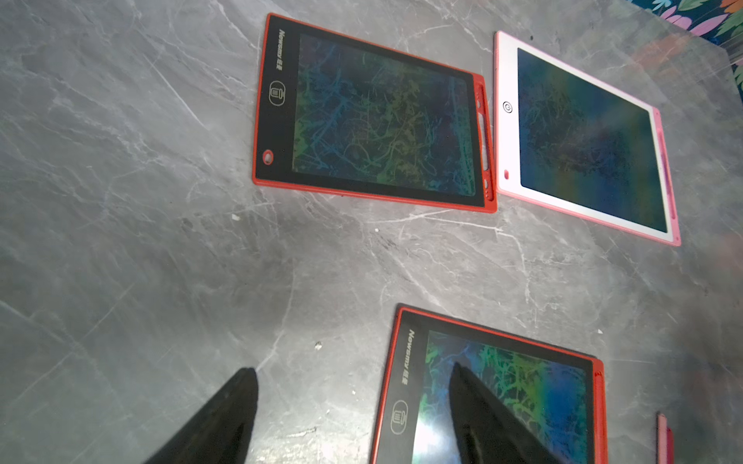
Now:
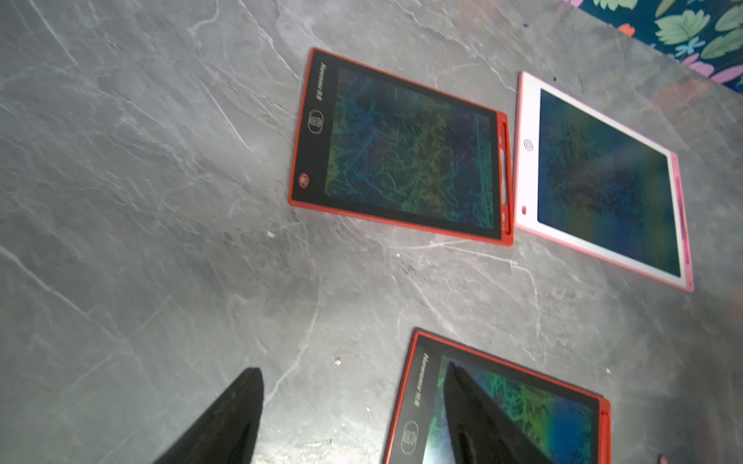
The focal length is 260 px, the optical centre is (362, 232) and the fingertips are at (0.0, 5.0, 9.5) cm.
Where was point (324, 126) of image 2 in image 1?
[287, 97]
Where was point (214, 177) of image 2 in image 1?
[168, 160]
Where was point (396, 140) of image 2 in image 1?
[367, 109]
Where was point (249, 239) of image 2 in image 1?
[211, 224]
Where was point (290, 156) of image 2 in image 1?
[252, 132]
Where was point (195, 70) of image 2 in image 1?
[137, 44]
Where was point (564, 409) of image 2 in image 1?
[558, 373]
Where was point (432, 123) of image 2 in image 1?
[405, 89]
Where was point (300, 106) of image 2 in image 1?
[258, 77]
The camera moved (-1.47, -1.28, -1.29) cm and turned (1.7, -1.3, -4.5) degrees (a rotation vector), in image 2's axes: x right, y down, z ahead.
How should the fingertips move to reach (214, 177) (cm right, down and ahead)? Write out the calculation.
Match in image 1: (168, 160)
Lens distortion: small
Without the rotation = (168, 160) rotated by (-1.7, 1.3, 4.5) degrees = (184, 155)
Parallax in x = 184 - 214 = -30 px
Pixels from centre = 184 - 362 = -178 px
Depth = (focal length * move right - pixels from centre * move ahead) / parallax = (260 * (-1.47) - (-178) * (-1.29)) / (-30) = (-382.2 - 229.62) / (-30) = -611.82 / (-30) = 20.4 cm
Right of the camera ~ -11.5 cm
Down from the camera ~ -4.0 cm
Offset = (right, down, depth) - fingertips = (-11.5, -4.0, 20.4) - (0.0, 5.0, 9.5) = (-11.5, -9.0, 10.9) cm
If I closed now, would that point be between the fingertips? no
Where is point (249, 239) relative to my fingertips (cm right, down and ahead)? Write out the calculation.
Match in image 1: (211, 224)
Lens distortion: small
Without the rotation = (211, 224) rotated by (-1.7, 1.3, 4.5) degrees = (220, 220)
Parallax in x = 220 - 249 = -29 px
Pixels from centre = 220 - 362 = -142 px
Depth = (focal length * move right - pixels from centre * move ahead) / parallax = (260 * (-1.47) - (-142) * (-1.29)) / (-29) = (-382.2 - 183.18) / (-29) = -565.38 / (-29) = 19.5 cm
Right of the camera = (x - centre x) * depth / focal length = (249 - 362) * 19.5 / 260 = -8.5 cm
Down from the camera = (y - centre y) * depth / focal length = (239 - 232) * 19.5 / 260 = 0.5 cm
Offset = (right, down, depth) - fingertips = (-8.5, 0.5, 19.5) - (0.0, 5.0, 9.5) = (-8.5, -4.5, 10.0) cm
If I closed now, would that point be between the fingertips? no
